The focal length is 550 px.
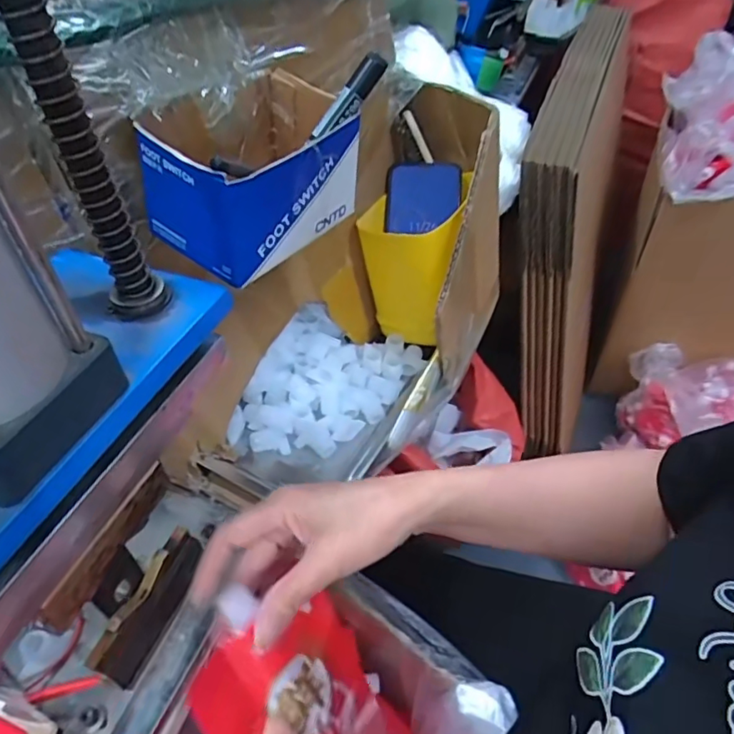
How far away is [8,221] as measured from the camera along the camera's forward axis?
0.636 ft

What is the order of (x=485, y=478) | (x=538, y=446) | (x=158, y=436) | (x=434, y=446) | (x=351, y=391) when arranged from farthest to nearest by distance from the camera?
(x=538, y=446)
(x=434, y=446)
(x=351, y=391)
(x=158, y=436)
(x=485, y=478)

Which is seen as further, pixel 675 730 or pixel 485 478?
pixel 485 478

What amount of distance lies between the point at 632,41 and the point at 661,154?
0.590 metres

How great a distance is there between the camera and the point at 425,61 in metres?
0.991

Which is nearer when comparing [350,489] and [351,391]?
[350,489]

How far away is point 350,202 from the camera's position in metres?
0.389

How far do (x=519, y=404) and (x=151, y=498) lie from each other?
0.874m

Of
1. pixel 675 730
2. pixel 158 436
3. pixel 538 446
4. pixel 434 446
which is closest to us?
pixel 675 730

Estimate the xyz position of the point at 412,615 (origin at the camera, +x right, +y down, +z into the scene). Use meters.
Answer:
(0.043, 0.234, 0.524)

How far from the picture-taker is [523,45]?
1.187 meters

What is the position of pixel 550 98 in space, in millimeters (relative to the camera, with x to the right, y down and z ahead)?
(352, -513, 1062)

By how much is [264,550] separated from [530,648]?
306mm

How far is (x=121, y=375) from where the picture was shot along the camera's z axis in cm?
25.5

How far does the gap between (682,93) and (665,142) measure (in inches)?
3.84

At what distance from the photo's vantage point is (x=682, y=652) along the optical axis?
0.234 meters

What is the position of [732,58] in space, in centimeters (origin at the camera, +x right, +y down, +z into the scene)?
(79.9, -67.4, 121.5)

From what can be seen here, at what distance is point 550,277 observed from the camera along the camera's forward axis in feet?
2.942

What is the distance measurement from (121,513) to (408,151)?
45.1 centimetres

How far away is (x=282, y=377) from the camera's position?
20.43 inches

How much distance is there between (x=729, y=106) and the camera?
113.2 centimetres

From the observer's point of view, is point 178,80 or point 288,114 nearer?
point 178,80

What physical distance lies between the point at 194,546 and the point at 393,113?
462 millimetres
